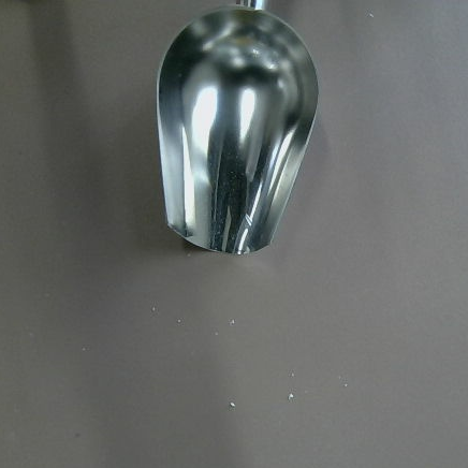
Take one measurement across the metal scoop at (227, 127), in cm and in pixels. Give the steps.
Actual size: about 9.3 cm
Edges: (158, 127), (312, 127)
Size in the image = 312 - 158 = 154 px
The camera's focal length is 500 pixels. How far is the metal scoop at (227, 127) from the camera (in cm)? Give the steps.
Distance from the camera = focal length * actual size / size in the image = 500 * 9.3 / 154 = 30.2 cm
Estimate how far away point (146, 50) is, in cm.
33.5
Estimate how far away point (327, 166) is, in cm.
33.5
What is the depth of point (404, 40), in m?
0.34
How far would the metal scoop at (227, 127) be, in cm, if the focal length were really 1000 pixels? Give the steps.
Distance from the camera = focal length * actual size / size in the image = 1000 * 9.3 / 154 = 60.4 cm
